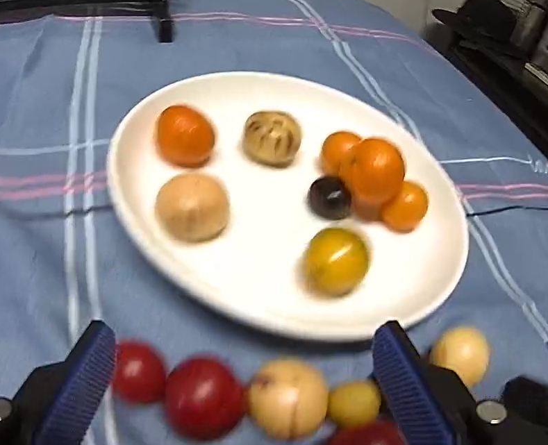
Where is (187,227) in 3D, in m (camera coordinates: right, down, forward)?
(-0.049, 0.003, 0.240)

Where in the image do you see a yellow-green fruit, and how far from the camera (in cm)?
[337, 260], 23.8 cm

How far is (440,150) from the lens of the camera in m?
0.406

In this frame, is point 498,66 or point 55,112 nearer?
point 55,112

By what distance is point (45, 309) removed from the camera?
0.650 ft

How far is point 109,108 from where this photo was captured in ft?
1.102

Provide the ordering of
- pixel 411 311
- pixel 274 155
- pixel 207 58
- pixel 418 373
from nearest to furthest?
pixel 418 373
pixel 411 311
pixel 274 155
pixel 207 58

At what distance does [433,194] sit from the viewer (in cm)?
32.5

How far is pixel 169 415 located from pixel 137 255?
108mm

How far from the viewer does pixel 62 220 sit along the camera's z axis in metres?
0.248

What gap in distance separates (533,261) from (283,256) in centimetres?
23.5

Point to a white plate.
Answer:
(285, 314)

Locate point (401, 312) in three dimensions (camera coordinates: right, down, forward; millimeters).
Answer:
(74, 51, 235)

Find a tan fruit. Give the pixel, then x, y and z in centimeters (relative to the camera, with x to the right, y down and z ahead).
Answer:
[192,208], at (-4.6, -0.8, 23.8)

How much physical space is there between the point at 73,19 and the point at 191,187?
0.377 m

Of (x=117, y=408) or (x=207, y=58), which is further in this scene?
(x=207, y=58)

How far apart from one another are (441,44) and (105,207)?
1.424 meters

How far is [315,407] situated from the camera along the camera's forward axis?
0.185 meters

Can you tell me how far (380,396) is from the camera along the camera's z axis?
202 millimetres

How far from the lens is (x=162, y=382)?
18.1 centimetres
